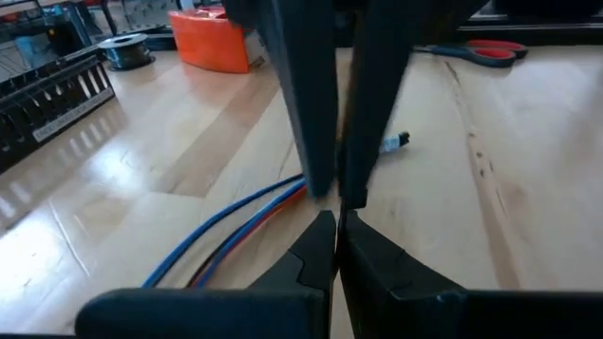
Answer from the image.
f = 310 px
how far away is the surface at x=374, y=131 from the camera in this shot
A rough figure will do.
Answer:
Roughly 3 inches.
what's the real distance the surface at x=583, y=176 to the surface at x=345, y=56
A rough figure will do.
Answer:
Just about 12 inches.
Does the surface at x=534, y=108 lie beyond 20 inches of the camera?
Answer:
No.
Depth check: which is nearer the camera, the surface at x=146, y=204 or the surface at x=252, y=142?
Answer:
The surface at x=146, y=204 is nearer.
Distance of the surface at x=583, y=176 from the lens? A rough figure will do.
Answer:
Depth: 8 inches.
